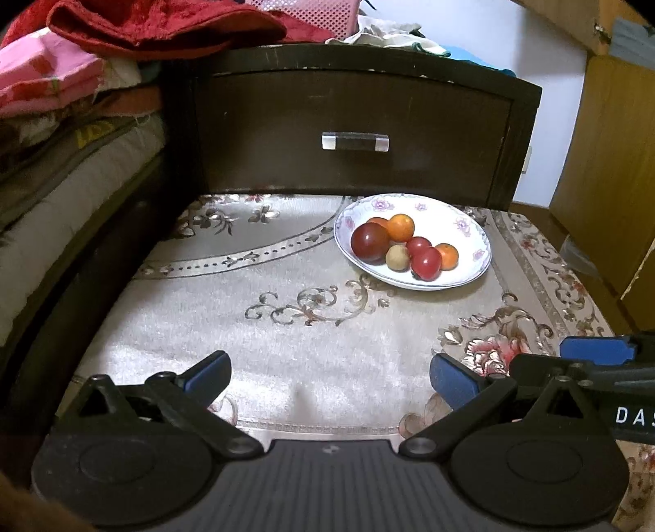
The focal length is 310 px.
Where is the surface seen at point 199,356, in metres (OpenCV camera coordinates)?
(-0.111, 0.062, 0.240)

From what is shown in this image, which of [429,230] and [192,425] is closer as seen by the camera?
[192,425]

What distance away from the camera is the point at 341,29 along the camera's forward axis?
0.433 metres

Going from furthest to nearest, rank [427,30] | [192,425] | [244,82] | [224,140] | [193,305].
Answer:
1. [427,30]
2. [224,140]
3. [244,82]
4. [193,305]
5. [192,425]

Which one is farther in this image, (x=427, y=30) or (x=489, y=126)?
(x=427, y=30)

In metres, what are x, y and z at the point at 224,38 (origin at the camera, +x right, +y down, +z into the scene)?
(-0.133, -0.311, 0.277)

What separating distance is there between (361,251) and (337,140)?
0.548 feet

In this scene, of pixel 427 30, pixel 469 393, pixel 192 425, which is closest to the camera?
pixel 192 425

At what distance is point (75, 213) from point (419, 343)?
359 mm

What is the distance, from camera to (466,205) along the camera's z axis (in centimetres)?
44.4

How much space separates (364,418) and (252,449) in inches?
6.54

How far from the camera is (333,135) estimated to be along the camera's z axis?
0.369 metres

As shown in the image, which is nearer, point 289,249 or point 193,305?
point 193,305

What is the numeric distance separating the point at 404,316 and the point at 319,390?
0.110 meters

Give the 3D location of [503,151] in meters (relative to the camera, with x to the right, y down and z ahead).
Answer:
(0.261, -0.198, 0.372)

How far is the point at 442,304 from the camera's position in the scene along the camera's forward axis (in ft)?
0.960

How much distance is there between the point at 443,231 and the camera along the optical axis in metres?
0.367

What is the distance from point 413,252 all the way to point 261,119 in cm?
26.7

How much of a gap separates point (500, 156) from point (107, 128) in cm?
53.5

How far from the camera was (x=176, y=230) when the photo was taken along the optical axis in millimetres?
380

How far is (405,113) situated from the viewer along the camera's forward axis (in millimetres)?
354

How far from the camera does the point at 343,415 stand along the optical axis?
0.210 metres

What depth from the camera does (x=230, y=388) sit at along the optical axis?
220 millimetres
